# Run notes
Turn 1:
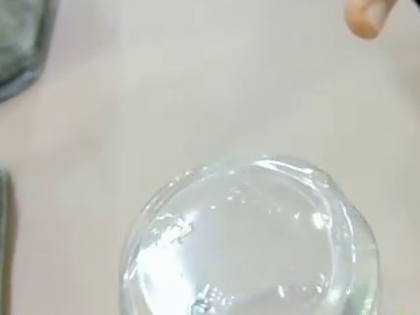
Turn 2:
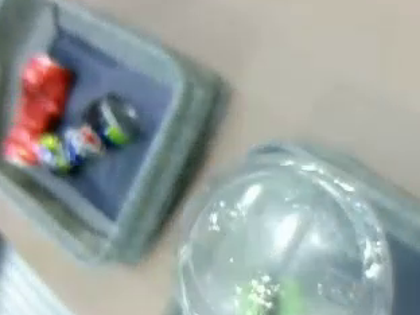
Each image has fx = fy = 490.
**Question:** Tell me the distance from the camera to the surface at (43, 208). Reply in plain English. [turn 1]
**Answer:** Around 274 millimeters.

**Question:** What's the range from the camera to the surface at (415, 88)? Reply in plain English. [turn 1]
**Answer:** Roughly 250 millimeters.

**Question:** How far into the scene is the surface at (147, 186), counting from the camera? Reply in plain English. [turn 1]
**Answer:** 260 millimeters.

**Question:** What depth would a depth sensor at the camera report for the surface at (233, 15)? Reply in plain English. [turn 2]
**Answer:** I'd estimate 490 millimeters.

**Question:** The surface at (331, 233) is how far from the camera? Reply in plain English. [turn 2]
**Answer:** 98 millimeters.

